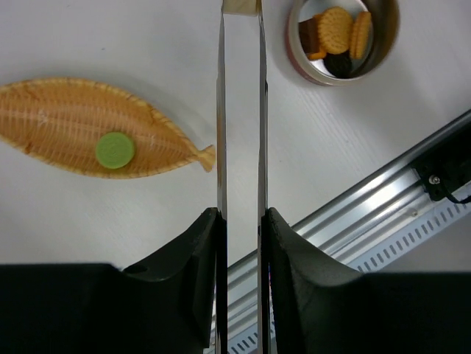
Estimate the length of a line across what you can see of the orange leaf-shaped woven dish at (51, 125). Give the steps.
Real size ≈ 10.5 cm
Edges: (99, 177), (113, 87)
Size in pixels = √((113 − 99)² + (177 − 87)²) = 91 px
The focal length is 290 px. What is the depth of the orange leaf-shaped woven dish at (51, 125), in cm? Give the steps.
Depth = focal length × real size / size in pixels = 290 × 10.5 / 91 = 33.5 cm
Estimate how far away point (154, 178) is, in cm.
37.3
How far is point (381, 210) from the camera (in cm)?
40.6
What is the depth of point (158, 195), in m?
0.38
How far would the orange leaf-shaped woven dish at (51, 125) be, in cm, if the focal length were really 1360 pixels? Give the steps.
Depth = focal length × real size / size in pixels = 1360 × 10.5 / 91 = 156.9 cm
